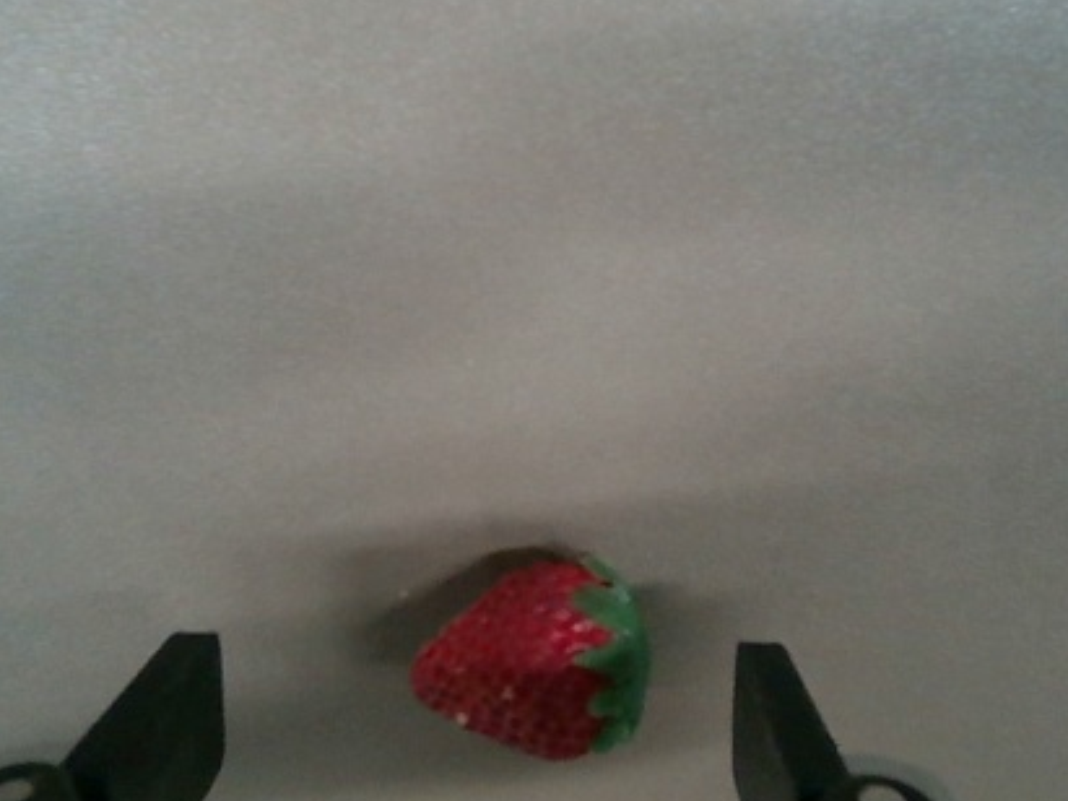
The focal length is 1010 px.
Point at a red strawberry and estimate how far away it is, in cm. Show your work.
Location: (541, 667)
Edge pixels: (485, 734), (628, 590)
Apparent size = sqrt((628 - 485)**2 + (734 - 590)**2) = 203 px
True size ~ 3.1 cm
Distance = focal length * true size / apparent size = 1010 * 3.1 / 203 = 15.4 cm
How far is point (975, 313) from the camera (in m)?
0.161
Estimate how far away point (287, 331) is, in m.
0.160
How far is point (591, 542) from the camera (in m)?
0.169
